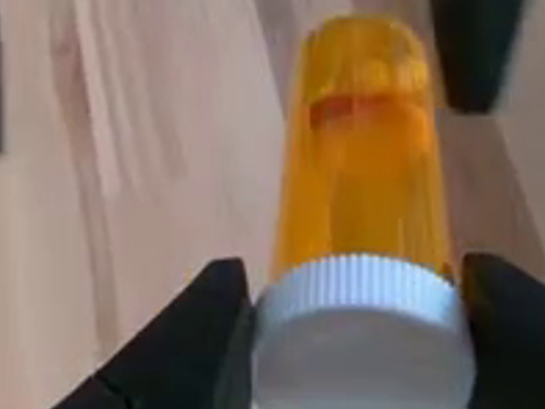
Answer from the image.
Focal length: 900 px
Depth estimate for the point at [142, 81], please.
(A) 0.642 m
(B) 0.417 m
B
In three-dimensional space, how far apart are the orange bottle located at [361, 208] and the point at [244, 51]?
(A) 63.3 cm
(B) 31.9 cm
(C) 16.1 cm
B
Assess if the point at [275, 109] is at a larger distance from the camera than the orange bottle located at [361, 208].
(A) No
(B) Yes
B
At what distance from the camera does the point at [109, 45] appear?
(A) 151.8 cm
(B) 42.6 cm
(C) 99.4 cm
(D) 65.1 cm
B
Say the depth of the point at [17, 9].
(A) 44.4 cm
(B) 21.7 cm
A
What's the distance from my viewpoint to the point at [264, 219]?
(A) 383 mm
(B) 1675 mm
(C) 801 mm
A
